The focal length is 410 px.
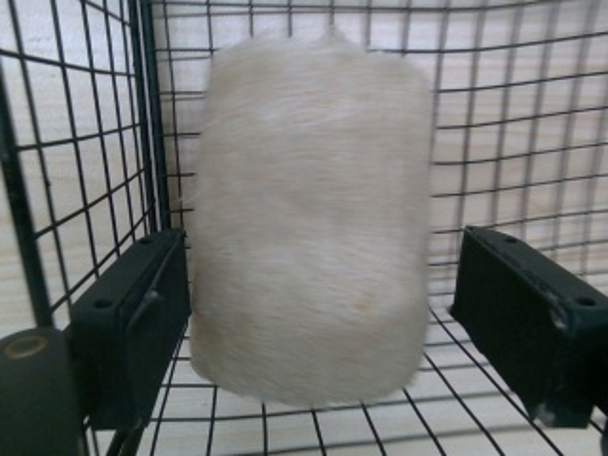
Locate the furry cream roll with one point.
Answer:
[312,228]

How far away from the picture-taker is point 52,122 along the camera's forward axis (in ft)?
0.425

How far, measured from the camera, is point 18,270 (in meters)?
0.141

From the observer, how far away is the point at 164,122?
134 mm

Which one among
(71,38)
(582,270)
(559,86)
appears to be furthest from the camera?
(582,270)

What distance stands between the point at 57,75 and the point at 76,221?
0.048 meters

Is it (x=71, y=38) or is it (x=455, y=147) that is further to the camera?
(x=455, y=147)

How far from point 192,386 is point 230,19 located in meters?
0.135

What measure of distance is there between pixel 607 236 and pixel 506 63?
0.082 metres

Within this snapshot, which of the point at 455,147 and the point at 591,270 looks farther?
the point at 591,270

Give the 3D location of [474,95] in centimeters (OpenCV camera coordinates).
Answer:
(5.9, -4.6, 14.7)

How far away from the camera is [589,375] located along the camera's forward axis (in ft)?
0.225

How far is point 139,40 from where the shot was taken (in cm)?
12.3

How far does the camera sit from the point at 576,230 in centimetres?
16.7

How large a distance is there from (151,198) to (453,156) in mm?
108

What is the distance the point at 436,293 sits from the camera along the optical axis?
0.168m

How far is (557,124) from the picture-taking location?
0.154 meters

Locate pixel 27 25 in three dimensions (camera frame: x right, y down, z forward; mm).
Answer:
(-84, -62, 121)
